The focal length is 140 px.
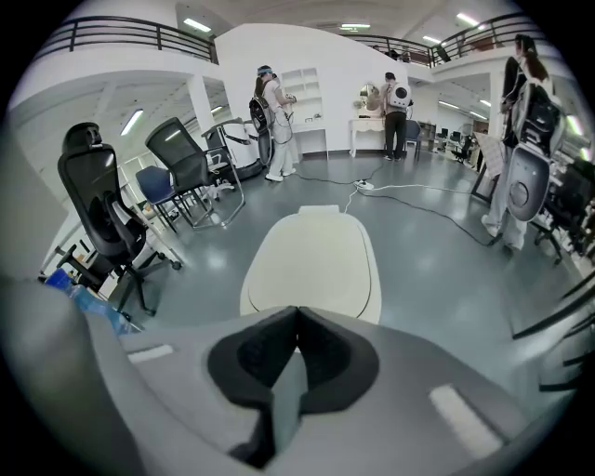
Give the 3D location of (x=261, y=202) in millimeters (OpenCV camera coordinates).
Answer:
(-404, -385, 1494)

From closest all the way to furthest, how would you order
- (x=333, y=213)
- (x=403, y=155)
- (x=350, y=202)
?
1. (x=333, y=213)
2. (x=350, y=202)
3. (x=403, y=155)

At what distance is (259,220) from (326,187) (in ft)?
2.755

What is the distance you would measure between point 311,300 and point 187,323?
2.676ft

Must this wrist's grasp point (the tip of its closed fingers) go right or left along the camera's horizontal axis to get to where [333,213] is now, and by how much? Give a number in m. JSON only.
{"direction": "right", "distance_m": 0.091}

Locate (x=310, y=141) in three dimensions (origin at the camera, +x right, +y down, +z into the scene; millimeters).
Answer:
(269, -2229, 2910)

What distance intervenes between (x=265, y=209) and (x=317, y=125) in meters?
1.968

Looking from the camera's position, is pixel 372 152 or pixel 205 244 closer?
pixel 205 244

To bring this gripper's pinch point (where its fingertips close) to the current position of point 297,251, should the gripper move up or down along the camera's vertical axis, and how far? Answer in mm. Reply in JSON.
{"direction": "up", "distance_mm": 27}

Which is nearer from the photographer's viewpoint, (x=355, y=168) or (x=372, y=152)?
(x=355, y=168)

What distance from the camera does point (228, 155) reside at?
3.965ft

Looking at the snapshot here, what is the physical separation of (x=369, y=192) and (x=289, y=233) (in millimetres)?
1288

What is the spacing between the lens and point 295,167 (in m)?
2.446

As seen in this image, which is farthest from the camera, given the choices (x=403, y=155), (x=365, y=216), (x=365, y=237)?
(x=403, y=155)

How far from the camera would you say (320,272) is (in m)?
0.213

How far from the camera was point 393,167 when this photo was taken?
185.3 centimetres

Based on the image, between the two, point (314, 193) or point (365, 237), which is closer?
point (365, 237)

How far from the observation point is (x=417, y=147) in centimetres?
216.3

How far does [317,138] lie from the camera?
9.252 feet

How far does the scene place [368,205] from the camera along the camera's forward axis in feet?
3.592

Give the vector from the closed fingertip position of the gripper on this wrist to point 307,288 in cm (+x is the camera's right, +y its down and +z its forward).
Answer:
(2.0, 2.1, 9.0)

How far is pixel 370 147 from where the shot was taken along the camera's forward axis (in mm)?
2748

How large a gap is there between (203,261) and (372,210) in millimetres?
1359

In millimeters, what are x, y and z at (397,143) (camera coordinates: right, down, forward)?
(1908, -1807, 2083)

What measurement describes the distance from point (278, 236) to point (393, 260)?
67.1 centimetres

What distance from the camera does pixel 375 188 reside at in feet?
4.400

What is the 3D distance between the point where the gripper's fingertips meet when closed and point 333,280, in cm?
11.0
